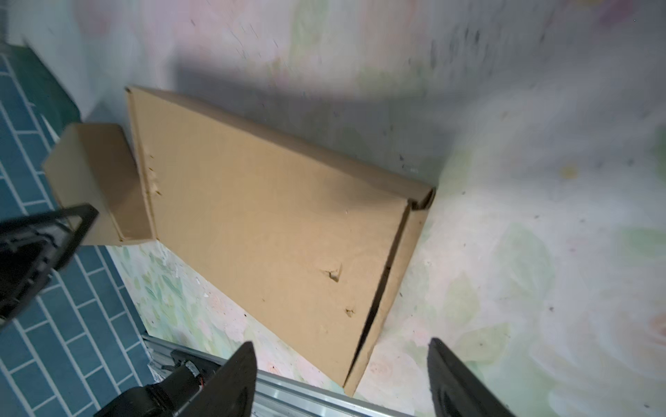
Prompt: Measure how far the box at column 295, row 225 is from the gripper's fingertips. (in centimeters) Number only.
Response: 8.6

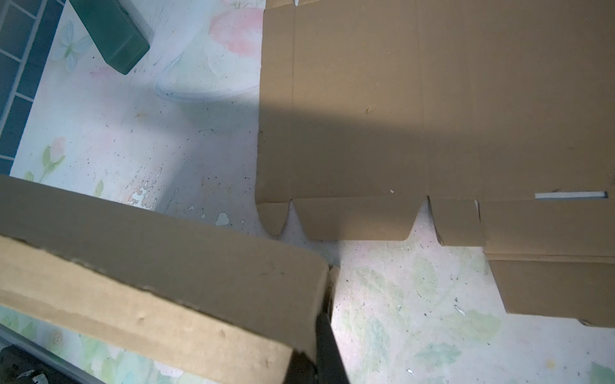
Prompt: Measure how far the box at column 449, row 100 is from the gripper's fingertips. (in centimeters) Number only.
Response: 27.5

